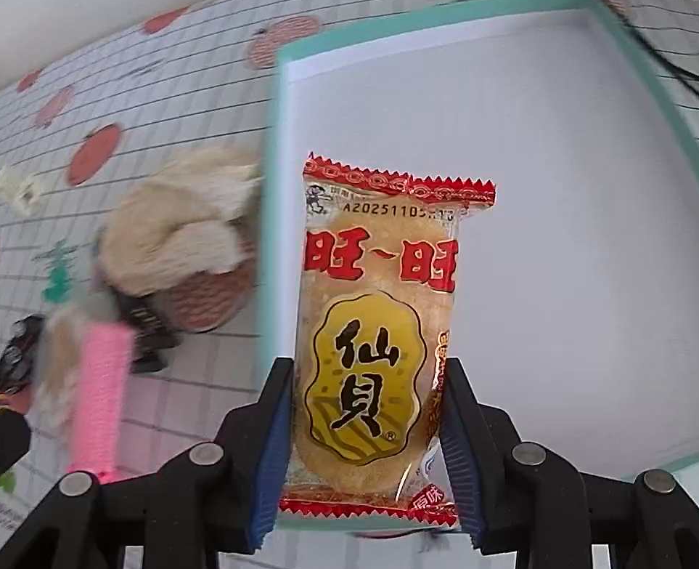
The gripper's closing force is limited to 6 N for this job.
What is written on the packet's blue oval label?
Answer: The label is yellow, not blue, and it reads 仙贝.
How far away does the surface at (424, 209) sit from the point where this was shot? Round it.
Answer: 0.11 m
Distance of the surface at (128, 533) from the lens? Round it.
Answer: 0.07 m
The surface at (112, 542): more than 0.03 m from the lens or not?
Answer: yes
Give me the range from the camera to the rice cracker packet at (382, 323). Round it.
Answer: 0.11 m
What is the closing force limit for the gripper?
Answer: The closing force limit is 6 N.
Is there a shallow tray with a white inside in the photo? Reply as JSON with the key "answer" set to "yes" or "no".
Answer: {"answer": "yes"}
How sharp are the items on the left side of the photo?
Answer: Somewhat blurry
